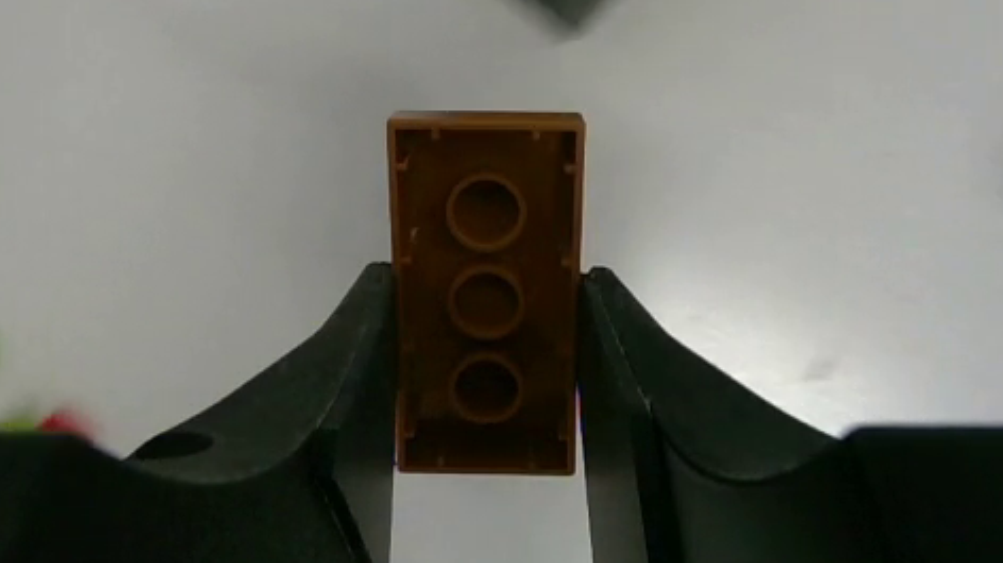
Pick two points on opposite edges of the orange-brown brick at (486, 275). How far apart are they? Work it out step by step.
Real span ≈ 5.8 cm
Endpoints: (486, 113), (486, 470)
Span in the image = 470 - 113 = 357 px
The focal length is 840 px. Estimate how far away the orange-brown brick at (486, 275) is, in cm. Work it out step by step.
Depth = focal length × real span / span in the image = 840 × 5.8 / 357 = 13.6 cm
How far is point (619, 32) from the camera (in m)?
0.298
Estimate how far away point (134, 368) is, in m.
0.296
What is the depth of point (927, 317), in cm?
28.1
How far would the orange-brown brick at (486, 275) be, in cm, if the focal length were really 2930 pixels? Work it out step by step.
Depth = focal length × real span / span in the image = 2930 × 5.8 / 357 = 47.6 cm
